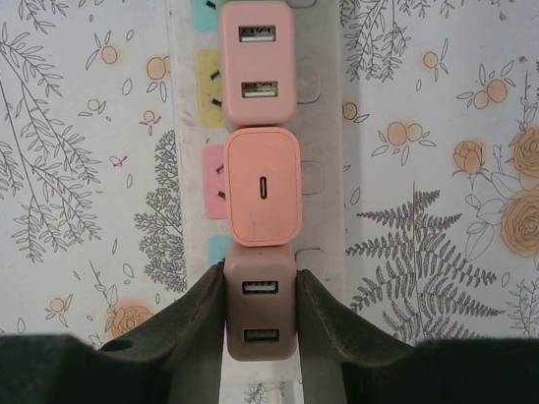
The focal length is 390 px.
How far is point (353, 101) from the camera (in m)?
0.209
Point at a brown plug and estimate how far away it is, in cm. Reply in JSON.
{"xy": [260, 321], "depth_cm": 13.5}
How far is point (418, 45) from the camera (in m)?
0.207
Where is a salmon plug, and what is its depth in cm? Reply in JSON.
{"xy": [263, 187], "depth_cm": 13.5}
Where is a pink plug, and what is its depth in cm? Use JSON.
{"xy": [257, 61], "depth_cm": 12.9}
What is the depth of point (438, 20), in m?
0.206
